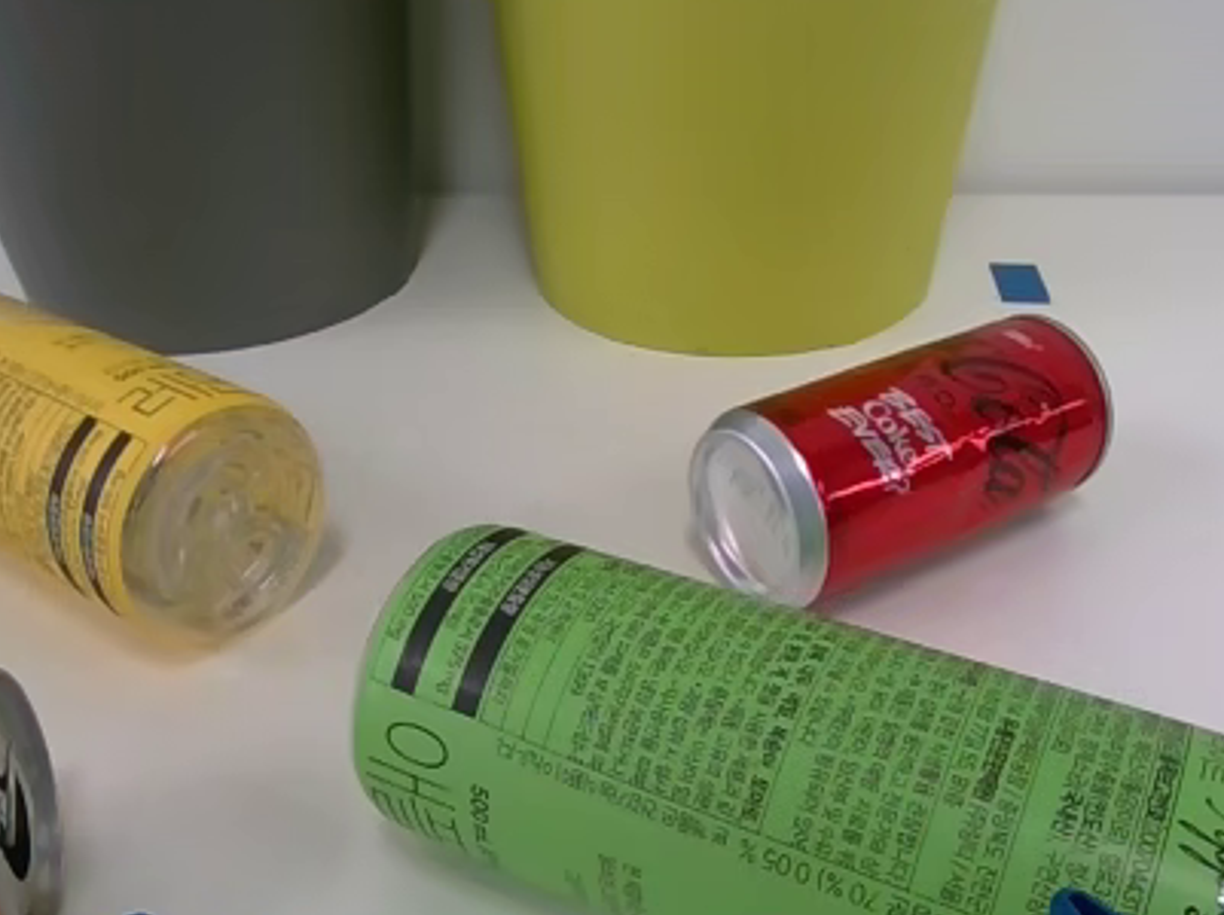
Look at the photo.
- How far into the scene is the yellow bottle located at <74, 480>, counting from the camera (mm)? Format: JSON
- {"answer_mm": 270}
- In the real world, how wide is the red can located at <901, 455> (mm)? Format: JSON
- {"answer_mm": 51}
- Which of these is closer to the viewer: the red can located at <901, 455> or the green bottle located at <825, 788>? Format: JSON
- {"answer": "green bottle"}
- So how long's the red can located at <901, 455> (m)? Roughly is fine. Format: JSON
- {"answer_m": 0.12}
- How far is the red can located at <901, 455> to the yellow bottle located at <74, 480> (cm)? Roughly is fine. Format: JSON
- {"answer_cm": 19}
